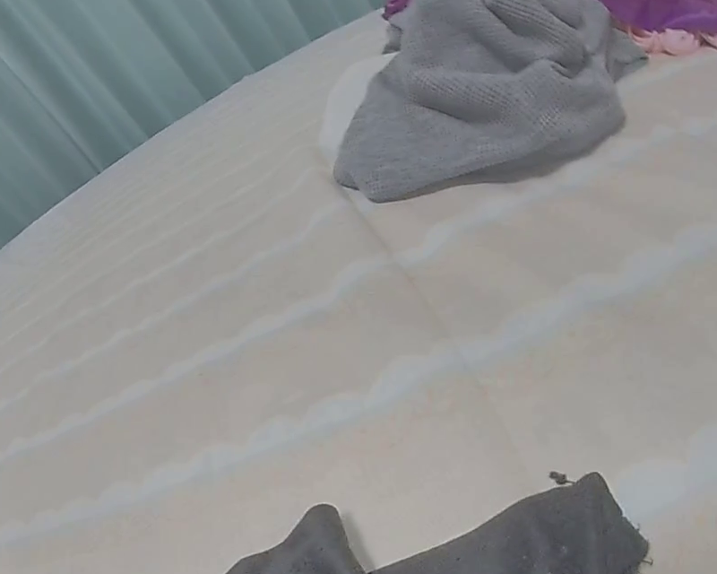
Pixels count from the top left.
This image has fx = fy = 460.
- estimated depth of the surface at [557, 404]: 15.4 cm.
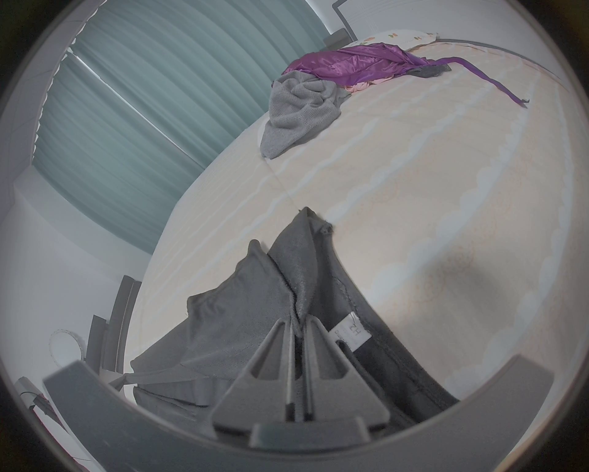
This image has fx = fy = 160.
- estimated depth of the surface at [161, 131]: 102.1 cm.
